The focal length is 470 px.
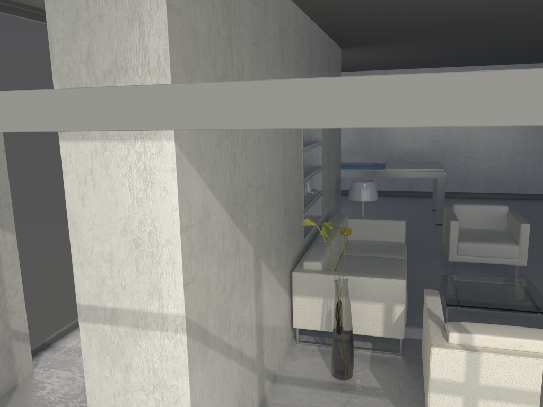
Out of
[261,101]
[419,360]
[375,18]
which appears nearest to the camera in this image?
[261,101]

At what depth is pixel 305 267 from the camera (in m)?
3.48

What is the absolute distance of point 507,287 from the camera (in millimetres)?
4103

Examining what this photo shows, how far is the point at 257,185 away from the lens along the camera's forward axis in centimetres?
264

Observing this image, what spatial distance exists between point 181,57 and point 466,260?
4.12 m

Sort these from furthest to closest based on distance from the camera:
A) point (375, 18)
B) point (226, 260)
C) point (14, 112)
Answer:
point (375, 18) → point (226, 260) → point (14, 112)

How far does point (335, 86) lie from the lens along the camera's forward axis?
0.46 meters

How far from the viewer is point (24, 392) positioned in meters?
3.02

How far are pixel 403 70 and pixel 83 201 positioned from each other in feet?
27.5

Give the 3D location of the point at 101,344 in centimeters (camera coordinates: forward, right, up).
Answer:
(193, -70, -58)

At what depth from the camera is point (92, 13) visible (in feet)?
5.44

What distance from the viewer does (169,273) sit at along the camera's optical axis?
1776 millimetres

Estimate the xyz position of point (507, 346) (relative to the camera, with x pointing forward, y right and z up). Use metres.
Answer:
(2.26, 1.14, -0.69)

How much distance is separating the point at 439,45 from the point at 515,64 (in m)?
3.72

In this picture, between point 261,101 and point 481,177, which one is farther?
point 481,177

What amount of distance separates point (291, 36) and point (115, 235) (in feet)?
6.93

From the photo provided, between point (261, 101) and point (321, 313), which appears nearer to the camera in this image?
point (261, 101)

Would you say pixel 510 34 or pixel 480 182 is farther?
pixel 480 182

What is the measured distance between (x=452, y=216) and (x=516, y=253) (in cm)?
71

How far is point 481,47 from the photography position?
238 inches

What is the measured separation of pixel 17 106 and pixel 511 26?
5.04 meters

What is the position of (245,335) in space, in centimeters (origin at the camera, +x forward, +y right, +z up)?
(252, -14, -71)

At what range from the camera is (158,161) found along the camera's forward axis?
1.70 metres
